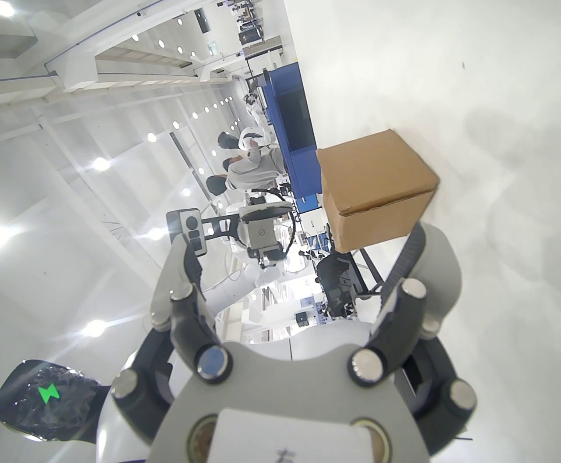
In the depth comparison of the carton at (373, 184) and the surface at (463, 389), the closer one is the surface at (463, 389).
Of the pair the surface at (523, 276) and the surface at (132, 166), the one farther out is the surface at (132, 166).
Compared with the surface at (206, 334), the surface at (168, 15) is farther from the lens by 146.5 inches.
